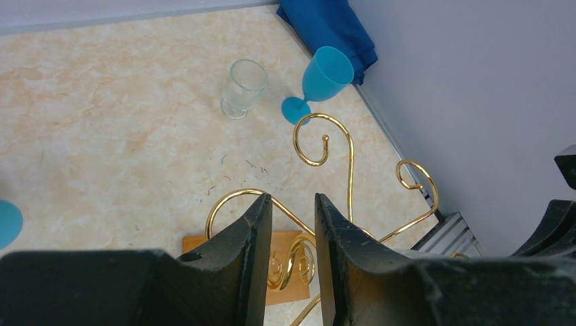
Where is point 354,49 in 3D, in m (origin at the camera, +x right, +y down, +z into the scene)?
(0.167, -0.307, 0.788)

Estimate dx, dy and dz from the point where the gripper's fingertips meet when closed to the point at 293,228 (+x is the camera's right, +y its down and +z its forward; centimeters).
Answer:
(0.0, 10.8, 42.0)

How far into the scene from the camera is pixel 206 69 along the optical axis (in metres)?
0.620

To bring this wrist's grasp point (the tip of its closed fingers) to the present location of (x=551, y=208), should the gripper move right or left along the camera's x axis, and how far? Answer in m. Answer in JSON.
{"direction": "right", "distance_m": 0.251}

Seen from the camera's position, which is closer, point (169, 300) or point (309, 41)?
point (169, 300)

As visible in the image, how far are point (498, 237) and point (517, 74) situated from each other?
39.4 cm

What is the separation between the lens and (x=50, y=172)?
0.442 m

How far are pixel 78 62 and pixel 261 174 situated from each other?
0.385 metres

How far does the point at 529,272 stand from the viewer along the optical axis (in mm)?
32

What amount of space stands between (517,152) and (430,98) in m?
0.223

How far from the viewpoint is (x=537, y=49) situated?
532mm

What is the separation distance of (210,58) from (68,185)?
36.3 cm

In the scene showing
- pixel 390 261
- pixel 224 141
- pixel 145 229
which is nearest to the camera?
pixel 390 261

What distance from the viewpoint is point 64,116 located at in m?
0.477

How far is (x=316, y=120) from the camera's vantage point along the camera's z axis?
69.1 cm

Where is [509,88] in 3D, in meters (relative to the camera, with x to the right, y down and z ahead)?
(0.439, -0.151, 0.588)

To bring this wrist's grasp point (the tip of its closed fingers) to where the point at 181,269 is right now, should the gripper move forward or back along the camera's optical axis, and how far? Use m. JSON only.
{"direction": "back", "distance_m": 0.111}

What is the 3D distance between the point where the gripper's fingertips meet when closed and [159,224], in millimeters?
403

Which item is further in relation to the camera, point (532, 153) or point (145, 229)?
point (532, 153)

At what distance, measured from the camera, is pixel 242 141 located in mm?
593

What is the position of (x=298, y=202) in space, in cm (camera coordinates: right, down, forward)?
(1.1, 7.9, 59.7)

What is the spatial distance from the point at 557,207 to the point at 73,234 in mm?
598

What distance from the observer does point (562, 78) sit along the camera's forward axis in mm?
519

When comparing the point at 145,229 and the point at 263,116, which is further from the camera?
the point at 263,116

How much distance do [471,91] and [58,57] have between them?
81.8cm

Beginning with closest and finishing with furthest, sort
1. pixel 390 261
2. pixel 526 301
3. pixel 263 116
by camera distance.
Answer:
pixel 526 301
pixel 390 261
pixel 263 116

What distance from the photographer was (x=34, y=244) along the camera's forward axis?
405 mm
